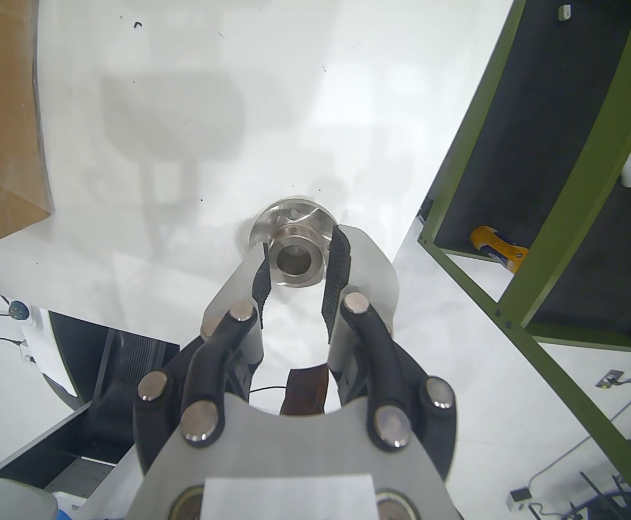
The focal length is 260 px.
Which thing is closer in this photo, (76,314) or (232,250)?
(232,250)

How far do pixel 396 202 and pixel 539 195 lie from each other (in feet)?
2.343

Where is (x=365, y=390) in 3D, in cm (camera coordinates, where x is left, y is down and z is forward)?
(-1.3, 3.5, 7.0)

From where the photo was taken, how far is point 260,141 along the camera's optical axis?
12.9 cm

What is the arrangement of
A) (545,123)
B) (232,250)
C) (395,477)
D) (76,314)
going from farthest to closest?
(545,123) > (76,314) > (232,250) > (395,477)

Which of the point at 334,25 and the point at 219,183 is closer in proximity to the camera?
the point at 334,25

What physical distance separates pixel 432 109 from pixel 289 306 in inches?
5.68

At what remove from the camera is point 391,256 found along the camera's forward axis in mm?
161

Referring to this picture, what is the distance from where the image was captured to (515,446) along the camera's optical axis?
4.626 feet

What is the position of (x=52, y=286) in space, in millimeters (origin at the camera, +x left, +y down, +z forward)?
(199, 20, 174)

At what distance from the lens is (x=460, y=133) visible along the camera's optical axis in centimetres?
58.1

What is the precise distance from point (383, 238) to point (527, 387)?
59.59 inches

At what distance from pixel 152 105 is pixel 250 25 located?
0.206 ft

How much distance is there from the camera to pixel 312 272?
0.137 metres

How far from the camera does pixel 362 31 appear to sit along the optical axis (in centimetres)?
10.7

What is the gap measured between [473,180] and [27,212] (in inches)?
29.07

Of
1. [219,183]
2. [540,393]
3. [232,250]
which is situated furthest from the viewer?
[540,393]

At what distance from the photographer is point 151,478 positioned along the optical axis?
0.048 meters

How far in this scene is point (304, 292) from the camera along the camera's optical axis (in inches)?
6.88

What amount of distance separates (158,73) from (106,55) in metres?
0.028

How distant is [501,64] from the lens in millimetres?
486

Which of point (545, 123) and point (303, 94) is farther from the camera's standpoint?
point (545, 123)

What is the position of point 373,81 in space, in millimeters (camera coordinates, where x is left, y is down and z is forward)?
(-27, -85, 116)
